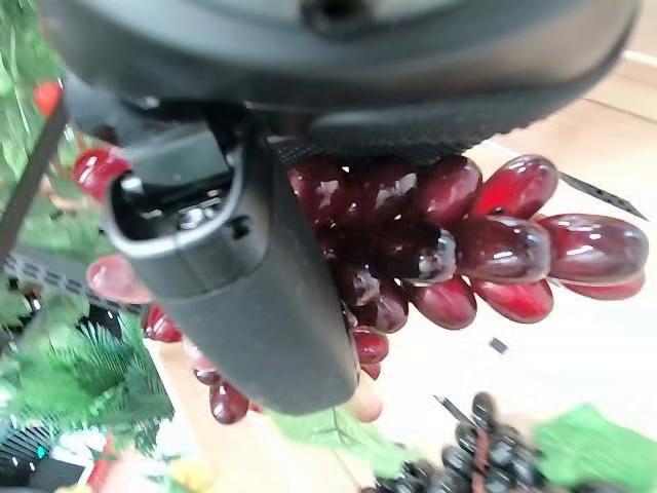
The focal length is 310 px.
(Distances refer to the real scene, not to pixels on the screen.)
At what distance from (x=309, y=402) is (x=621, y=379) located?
20.0cm

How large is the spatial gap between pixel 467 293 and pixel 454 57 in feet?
0.263

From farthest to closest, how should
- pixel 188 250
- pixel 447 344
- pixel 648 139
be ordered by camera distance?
pixel 447 344 → pixel 648 139 → pixel 188 250

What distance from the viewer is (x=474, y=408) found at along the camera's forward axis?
0.729 ft

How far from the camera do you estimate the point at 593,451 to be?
18.1 cm

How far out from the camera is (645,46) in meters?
0.120

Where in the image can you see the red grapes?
(462, 235)

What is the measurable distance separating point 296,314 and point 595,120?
0.229m

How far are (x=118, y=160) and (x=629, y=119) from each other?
0.249 m

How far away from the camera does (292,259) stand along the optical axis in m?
0.060

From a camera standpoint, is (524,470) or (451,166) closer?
(451,166)

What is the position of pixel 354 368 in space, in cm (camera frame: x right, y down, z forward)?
(0.8, 3.3, 9.1)

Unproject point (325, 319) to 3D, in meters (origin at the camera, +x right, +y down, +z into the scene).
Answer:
(0.000, 0.015, 0.073)

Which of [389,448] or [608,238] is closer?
[608,238]

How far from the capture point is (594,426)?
7.16 inches

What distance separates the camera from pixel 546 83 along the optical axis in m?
0.046

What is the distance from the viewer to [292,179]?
0.296 ft

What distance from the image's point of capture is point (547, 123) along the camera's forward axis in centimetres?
21.2
